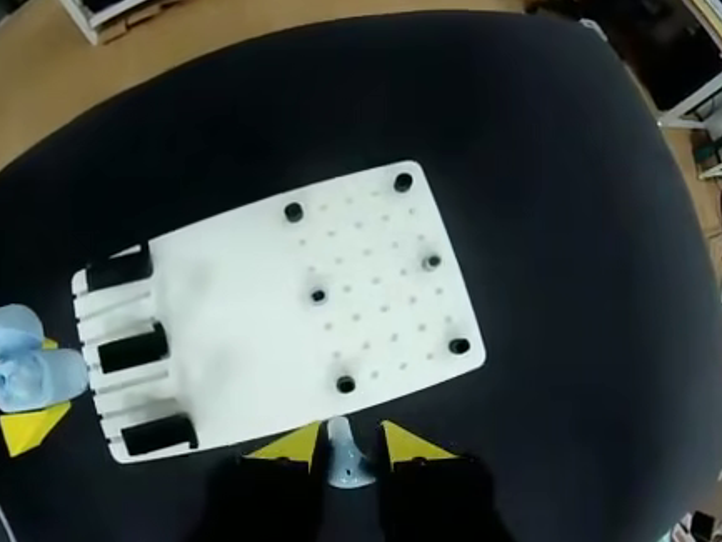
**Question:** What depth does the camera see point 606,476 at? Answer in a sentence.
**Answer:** The range from the camera to point 606,476 is 22.4 centimeters.

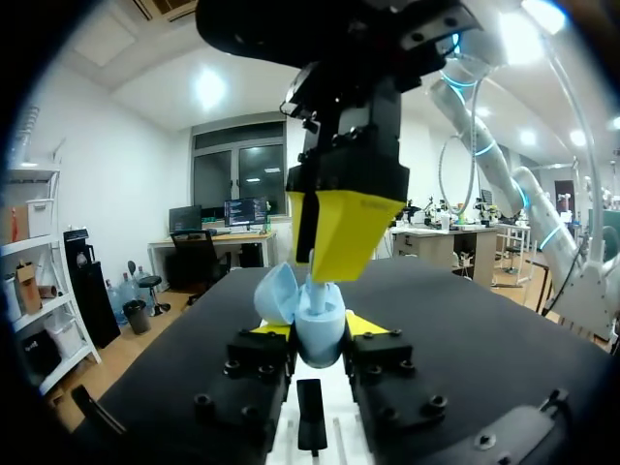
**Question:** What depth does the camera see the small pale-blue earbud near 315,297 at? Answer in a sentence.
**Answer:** The range from the camera to the small pale-blue earbud near 315,297 is 8.5 centimeters.

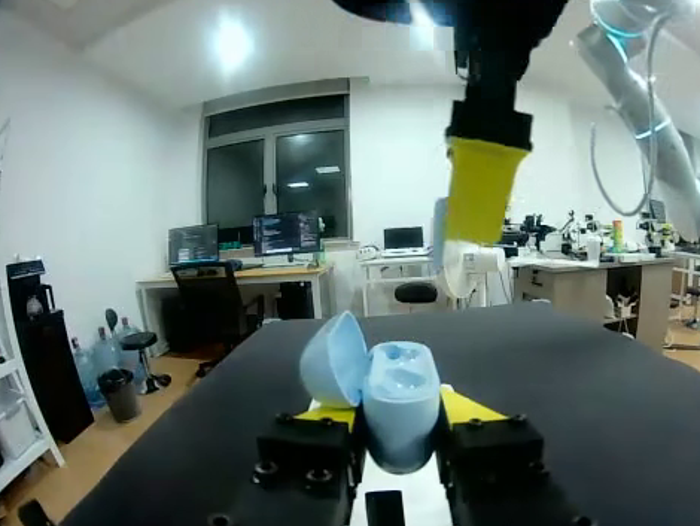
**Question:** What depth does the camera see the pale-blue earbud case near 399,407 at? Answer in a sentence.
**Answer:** The range from the camera to the pale-blue earbud case near 399,407 is 8.6 centimeters.

